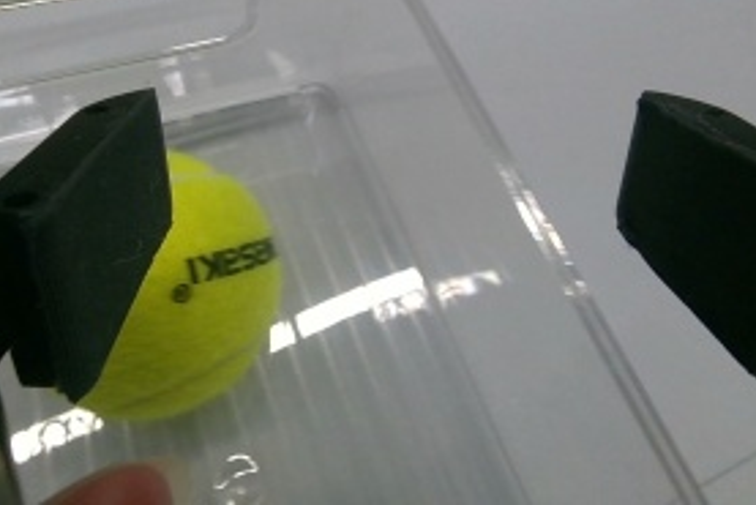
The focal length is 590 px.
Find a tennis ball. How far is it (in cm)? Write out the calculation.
Location: (195, 331)
Endpoints: (157, 415), (239, 184)
Size in the image = √((239 - 157)² + (415 - 184)²) = 245 px
Real size ≈ 5.7 cm
Distance from the camera = focal length · real size / size in the image = 590 · 5.7 / 245 = 13.7 cm
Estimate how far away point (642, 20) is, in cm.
28.8
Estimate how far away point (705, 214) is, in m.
0.084
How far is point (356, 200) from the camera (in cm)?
21.3
